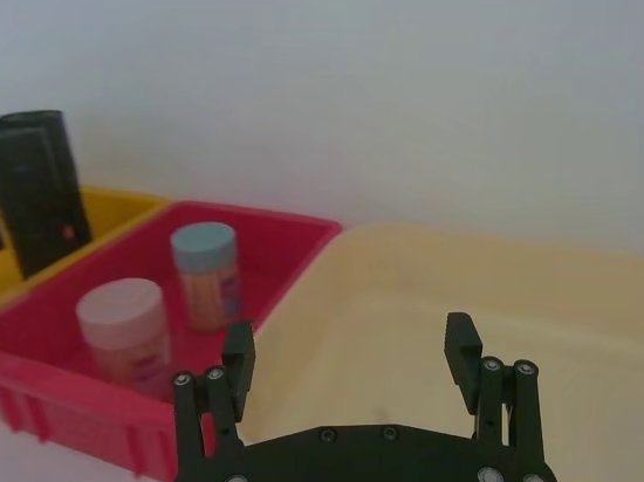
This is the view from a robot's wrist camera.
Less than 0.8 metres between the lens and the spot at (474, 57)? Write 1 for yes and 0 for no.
1
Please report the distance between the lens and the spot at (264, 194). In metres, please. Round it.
approximately 0.45 metres
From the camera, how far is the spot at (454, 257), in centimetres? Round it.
approximately 38 centimetres
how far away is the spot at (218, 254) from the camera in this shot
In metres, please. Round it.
approximately 0.35 metres
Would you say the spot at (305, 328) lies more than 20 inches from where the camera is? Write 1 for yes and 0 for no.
0
